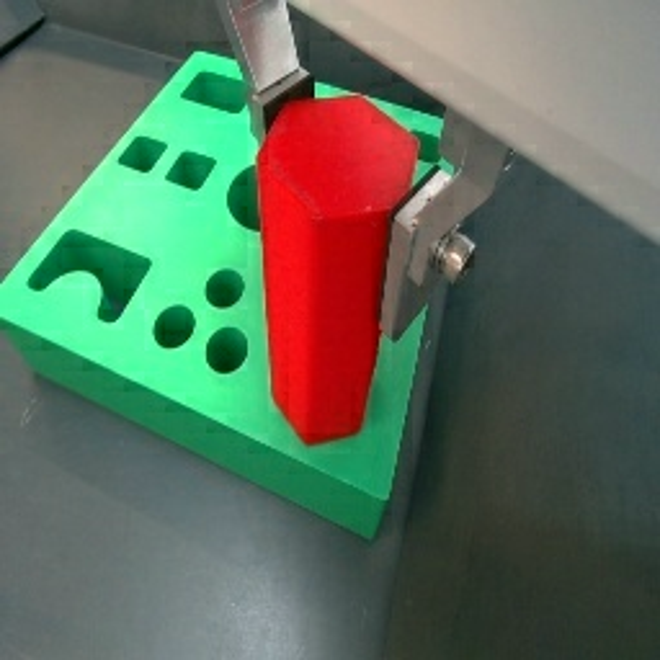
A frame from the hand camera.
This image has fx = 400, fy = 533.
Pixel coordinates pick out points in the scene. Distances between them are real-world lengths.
Query: how far apart the spot at pixel x=614, y=326 and the spot at pixel x=455, y=238
Result: 12.2cm.
Query: how far apart the spot at pixel x=171, y=480 and the spot at pixel x=140, y=377
Result: 5.4cm.
Query: how far apart the spot at pixel x=480, y=290 and the spot at pixel x=83, y=300
Result: 24.1cm.
Query: Which sits in front relative to the camera, the spot at pixel x=614, y=326 or the spot at pixel x=261, y=127?
Result: The spot at pixel x=261, y=127.
Query: Tell me if the spot at pixel x=455, y=238 is beyond 5.1cm from the camera. True or false?
Result: True.
